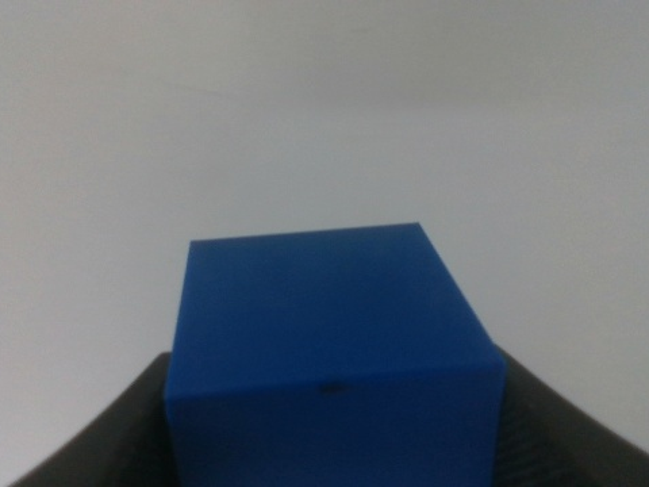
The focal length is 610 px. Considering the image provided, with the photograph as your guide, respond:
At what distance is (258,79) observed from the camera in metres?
0.192

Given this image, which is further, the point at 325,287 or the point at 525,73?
the point at 525,73

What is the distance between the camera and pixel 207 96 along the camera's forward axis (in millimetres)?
192

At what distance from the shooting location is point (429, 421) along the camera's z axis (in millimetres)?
94

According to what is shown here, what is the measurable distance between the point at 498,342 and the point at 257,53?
0.440 ft

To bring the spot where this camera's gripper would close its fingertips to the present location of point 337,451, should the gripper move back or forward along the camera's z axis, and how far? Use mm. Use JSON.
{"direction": "back", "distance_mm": 27}

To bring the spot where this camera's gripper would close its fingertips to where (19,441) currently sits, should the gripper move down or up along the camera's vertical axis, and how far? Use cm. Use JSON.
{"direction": "down", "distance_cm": 4.2}

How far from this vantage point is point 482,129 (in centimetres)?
20.3

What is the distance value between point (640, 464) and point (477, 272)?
145 millimetres

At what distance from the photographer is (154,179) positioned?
19.9cm

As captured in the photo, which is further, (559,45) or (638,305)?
(638,305)

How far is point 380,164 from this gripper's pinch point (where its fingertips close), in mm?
103

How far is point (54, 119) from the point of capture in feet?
0.624

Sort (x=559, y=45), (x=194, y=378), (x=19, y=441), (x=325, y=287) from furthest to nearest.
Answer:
(x=19, y=441)
(x=559, y=45)
(x=325, y=287)
(x=194, y=378)

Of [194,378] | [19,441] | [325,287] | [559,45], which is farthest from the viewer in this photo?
[19,441]

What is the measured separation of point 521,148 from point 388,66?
0.053 meters

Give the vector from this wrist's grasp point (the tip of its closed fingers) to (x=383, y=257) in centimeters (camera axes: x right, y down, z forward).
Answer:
(1.0, -2.8, 0.7)

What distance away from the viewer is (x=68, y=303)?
0.210m

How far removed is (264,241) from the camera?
138 mm

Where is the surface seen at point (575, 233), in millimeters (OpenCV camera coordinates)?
(88, -4, 218)

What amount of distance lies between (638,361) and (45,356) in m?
0.219

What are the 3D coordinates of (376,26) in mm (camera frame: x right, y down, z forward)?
(16, -67, 189)

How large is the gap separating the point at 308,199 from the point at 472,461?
12.2 centimetres

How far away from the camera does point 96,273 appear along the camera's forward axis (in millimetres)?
207

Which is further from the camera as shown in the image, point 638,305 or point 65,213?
point 638,305

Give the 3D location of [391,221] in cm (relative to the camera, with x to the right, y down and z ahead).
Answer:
(2.3, -0.8, 21.0)

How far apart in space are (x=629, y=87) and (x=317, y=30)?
0.104 metres
